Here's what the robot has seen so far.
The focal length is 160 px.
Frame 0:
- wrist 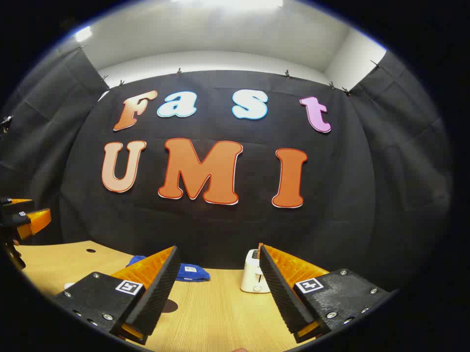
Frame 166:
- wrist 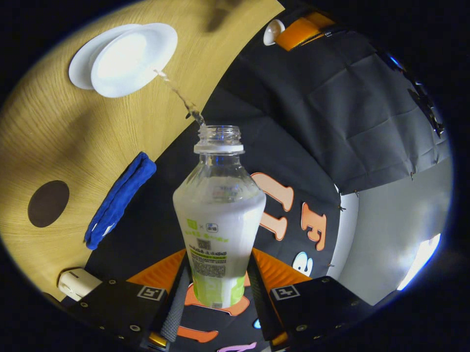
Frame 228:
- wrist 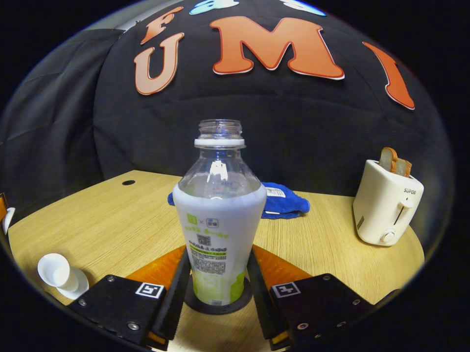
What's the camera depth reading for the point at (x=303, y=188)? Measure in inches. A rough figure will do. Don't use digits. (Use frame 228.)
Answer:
sixteen inches
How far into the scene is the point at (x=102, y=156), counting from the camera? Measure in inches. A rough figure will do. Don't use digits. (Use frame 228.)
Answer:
twenty-three inches
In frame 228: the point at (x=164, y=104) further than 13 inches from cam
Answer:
yes
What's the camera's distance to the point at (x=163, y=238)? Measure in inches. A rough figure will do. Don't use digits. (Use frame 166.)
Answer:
seventeen inches
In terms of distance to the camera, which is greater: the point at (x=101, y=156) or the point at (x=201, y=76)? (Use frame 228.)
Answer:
the point at (x=101, y=156)
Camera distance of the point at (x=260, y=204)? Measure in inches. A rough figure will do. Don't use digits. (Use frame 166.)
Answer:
three inches
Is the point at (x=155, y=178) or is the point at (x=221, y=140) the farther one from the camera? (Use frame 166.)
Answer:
the point at (x=155, y=178)
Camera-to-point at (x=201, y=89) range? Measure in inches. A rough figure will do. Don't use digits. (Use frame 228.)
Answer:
fifteen inches
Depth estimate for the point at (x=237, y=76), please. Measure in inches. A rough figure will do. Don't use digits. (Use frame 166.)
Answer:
twenty-seven inches
